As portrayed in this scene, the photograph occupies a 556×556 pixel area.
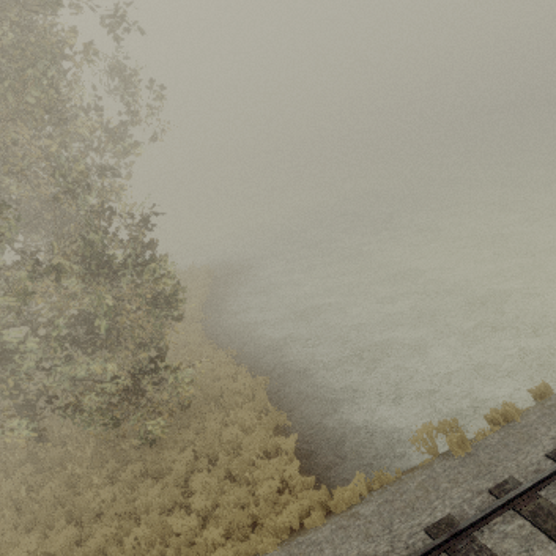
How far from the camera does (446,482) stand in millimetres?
8921

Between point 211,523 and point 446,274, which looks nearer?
point 211,523

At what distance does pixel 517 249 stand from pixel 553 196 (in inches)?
379

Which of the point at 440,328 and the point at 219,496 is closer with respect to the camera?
the point at 219,496

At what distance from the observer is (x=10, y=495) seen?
1231 cm

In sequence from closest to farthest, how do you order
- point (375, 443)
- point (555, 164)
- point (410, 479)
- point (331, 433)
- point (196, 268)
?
1. point (410, 479)
2. point (375, 443)
3. point (331, 433)
4. point (196, 268)
5. point (555, 164)

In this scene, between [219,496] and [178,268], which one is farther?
[178,268]

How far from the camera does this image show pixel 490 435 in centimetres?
992

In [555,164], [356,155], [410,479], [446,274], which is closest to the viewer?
[410,479]

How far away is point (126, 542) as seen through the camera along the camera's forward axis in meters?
9.75

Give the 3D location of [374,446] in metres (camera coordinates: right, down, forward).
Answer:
(2.30, 4.03, 11.47)

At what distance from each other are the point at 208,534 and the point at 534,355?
398 inches

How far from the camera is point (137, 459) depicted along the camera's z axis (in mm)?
13228

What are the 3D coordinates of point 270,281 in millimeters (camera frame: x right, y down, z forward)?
(-312, 274, 26359)

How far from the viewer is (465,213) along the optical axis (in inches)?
1187

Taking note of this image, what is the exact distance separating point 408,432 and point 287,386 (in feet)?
15.0

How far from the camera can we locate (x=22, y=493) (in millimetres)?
12449

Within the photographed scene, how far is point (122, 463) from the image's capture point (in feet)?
43.3

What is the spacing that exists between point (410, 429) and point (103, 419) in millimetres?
7724
